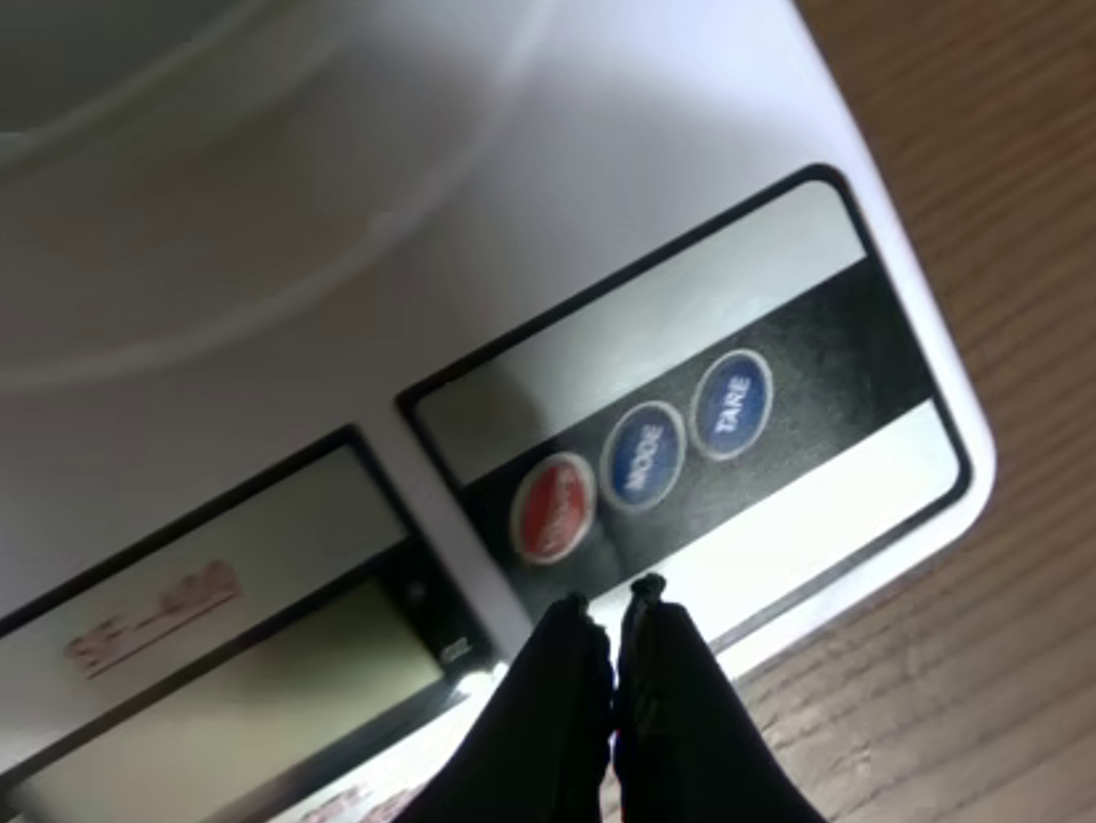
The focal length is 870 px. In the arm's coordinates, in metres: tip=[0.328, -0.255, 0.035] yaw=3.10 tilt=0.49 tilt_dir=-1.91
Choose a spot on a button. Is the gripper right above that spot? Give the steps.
Button: pixel (736, 386)
Where the gripper would land: (587, 594)
Offset right in the image ≈ 0.021 m
Offset up in the image ≈ 0.029 m
Image right, in the arm's axes = (cos(yaw), sin(yaw)) = (cos(3.10), sin(3.10)) = (-0.999, 0.042)
Image up, in the arm's axes = (-sin(yaw), cos(yaw)) = (-0.042, -0.999)
Move = offset right × image right + offset up × image up = 0.021 × (-0.999, 0.042) + 0.029 × (-0.042, -0.999) = (-0.022, -0.028) m
New position = tip + move = (0.328, -0.255) + (-0.022, -0.028) = (0.306, -0.283) m
Distance to move = √((-0.022)² + (-0.028)²) = 0.036 m
Lined up (within 0.02 m)? 0.036 ≥ 0.02, so no
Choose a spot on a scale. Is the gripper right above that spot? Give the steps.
Scale: pixel (165, 577)
Where the gripper would land: (587, 594)
Offset right in the image ≈ -0.054 m
Offset up in the image ≈ 0.004 m
Image right, in the arm's axes = (cos(yaw), sin(yaw)) = (cos(3.10), sin(3.10)) = (-0.999, 0.042)
Image up, in the arm's axes = (-sin(yaw), cos(yaw)) = (-0.042, -0.999)
Move = offset right × image right + offset up × image up = -0.054 × (-0.999, 0.042) + 0.004 × (-0.042, -0.999) = (0.054, -0.006) m
New position = tip + move = (0.328, -0.255) + (0.054, -0.006) = (0.382, -0.261) m
Distance to move = √(0.054² + (-0.006)²) = 0.054 m
Lined up (within 0.02 m)? 0.054 ≥ 0.02, so no
